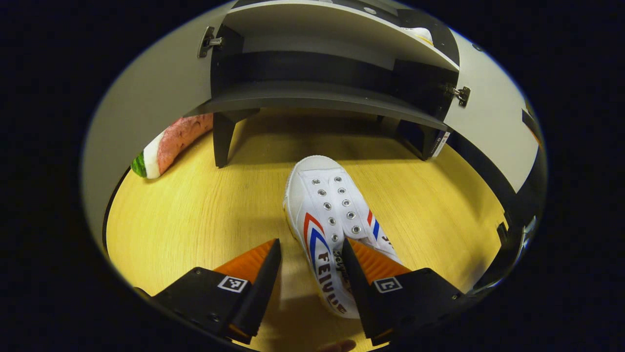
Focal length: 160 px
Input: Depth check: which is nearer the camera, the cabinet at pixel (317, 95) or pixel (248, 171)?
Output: The cabinet at pixel (317, 95) is closest.
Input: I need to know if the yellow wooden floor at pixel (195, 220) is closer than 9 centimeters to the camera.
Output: nope
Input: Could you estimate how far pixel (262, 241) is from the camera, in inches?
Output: I'd estimate 6.4 inches.
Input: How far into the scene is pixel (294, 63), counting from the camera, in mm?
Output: It's about 304 millimeters away.
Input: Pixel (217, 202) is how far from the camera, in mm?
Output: That's 191 millimeters.
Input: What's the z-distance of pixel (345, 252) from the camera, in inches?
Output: About 4.8 inches from the camera.
